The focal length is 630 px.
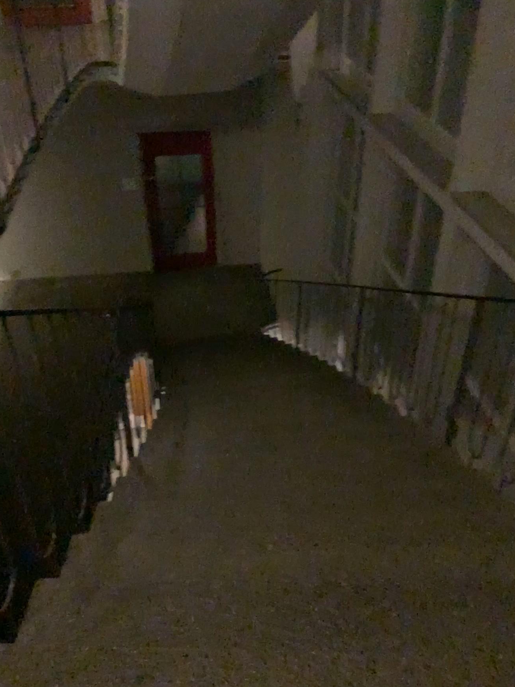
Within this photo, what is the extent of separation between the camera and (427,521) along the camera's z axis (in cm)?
223

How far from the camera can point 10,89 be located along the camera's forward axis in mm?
3574

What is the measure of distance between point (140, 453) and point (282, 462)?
0.75 metres

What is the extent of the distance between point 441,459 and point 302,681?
1836mm

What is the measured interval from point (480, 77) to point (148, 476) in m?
2.61

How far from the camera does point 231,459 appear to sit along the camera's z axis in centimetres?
301

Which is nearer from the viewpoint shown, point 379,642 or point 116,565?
point 379,642

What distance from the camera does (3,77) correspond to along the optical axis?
3.52 m

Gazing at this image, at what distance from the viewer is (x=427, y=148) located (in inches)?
168

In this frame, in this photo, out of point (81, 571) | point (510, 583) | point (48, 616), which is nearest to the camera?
point (48, 616)

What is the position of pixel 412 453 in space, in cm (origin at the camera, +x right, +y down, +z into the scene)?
(76, 54, 311)

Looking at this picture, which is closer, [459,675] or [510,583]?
[459,675]

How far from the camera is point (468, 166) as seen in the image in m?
3.49

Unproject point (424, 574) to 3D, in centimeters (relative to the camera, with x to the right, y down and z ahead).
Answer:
(49, 68, 185)

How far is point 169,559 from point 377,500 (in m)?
0.88

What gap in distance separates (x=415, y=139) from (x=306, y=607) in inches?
144

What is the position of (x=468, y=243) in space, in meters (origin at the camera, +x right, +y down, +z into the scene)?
(1.23, -0.58, 3.67)

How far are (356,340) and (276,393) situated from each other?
0.78 meters

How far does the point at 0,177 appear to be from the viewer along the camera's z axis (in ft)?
11.3

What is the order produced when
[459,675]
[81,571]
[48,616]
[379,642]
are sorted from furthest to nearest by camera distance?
[81,571] > [48,616] > [379,642] > [459,675]

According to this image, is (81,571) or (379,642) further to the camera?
(81,571)

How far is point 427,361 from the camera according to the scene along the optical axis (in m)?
4.28

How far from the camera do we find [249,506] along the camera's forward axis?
236 cm
